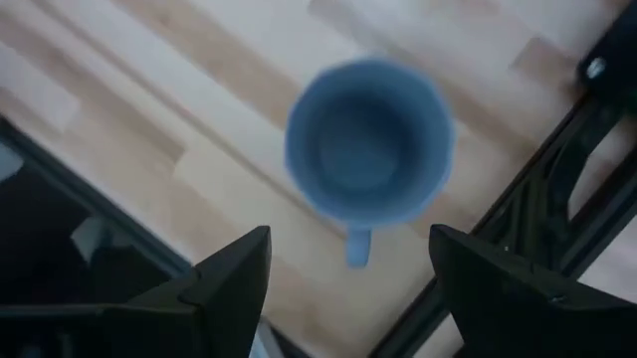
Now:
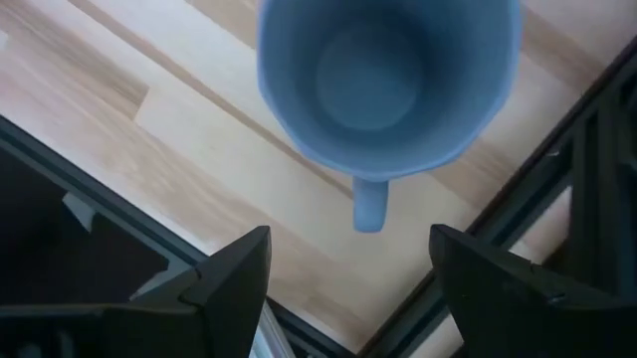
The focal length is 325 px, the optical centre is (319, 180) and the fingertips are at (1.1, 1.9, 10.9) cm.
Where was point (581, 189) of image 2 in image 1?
[514, 246]
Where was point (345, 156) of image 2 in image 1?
[343, 209]
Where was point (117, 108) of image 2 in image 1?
[159, 164]
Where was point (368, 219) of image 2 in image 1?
[356, 254]
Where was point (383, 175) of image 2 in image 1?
[369, 226]
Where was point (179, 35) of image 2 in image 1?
[216, 110]
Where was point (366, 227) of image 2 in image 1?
[355, 261]
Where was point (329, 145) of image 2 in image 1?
[330, 201]
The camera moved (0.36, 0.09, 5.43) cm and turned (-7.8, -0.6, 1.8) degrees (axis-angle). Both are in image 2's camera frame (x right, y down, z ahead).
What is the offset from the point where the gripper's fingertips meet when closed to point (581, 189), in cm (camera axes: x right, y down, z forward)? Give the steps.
Same point in image 1: (514, 246)
Lens distortion: small
Without the rotation = (514, 246) rotated by (7.8, 0.6, -1.8) degrees = (517, 195)
Parallax in x = 517 - 581 = -64 px
Pixels from centre = 517 - 319 = 198 px
Depth = (focal length × move right - pixels from centre × move ahead) / parallax = (325 × 0.36 - 198 × 5.43) / (-64) = (117 - 1075.14) / (-64) = -958.14 / (-64) = 15.0 cm
Right of the camera ≈ 12.3 cm
Down from the camera ≈ 0.4 cm
Offset = (right, down, depth) - fingertips = (12.3, 0.4, 15.0) - (1.1, 1.9, 10.9) = (11.2, -1.5, 4.1) cm
Would the fingertips close on that exact spot? no
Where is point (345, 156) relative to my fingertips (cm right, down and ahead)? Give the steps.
Same point in image 1: (343, 209)
Lens distortion: small
Without the rotation = (343, 209) rotated by (7.8, 0.6, -1.8) degrees = (347, 164)
Parallax in y = 164 - 156 = 8 px, too small to triangulate
Depth by eye ≈ 12.4 cm
Right of the camera = (x - centre x) × depth / focal length = (345 - 319) × 12.4 / 325 = 1.0 cm
Down from the camera = (y - centre y) × depth / focal length = (156 - 180) × 12.4 / 325 = -0.9 cm
Offset = (right, down, depth) - fingertips = (1.0, -0.9, 12.4) - (1.1, 1.9, 10.9) = (-0.1, -2.8, 1.5) cm
Would the fingertips close on that exact spot? no
